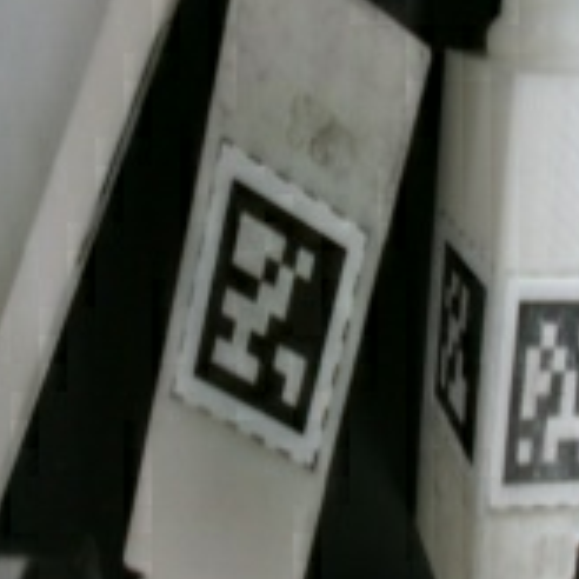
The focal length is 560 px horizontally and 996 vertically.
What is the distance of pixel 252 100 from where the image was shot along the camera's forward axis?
8.5cm

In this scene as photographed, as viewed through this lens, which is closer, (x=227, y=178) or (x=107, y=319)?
(x=227, y=178)

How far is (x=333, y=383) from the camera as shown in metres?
0.094

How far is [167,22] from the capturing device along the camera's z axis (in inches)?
4.26

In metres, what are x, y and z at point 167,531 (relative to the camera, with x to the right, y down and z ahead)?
(-0.021, 0.023, 0.095)

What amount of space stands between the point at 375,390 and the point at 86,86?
0.072 metres

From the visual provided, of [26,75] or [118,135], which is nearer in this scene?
[118,135]

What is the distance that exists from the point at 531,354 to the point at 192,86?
6.9 cm

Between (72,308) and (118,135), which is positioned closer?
(118,135)

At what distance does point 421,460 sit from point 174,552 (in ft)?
0.197

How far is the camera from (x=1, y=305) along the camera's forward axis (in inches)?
4.36

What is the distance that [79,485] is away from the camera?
122 mm

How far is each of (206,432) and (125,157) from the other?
0.038m

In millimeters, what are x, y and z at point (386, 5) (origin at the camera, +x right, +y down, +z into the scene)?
(20, -32, 113)

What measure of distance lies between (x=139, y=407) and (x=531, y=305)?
0.260 feet

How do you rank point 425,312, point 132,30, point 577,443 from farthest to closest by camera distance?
point 425,312 → point 577,443 → point 132,30

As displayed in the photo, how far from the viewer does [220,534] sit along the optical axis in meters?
0.097

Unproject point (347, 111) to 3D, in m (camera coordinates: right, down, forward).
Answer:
(0.009, -0.016, 0.087)

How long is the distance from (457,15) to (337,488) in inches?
2.51

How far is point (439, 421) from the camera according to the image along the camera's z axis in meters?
0.120

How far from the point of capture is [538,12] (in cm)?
9.6

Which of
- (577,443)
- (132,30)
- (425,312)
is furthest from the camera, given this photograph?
(425,312)

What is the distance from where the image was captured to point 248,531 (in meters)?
0.097
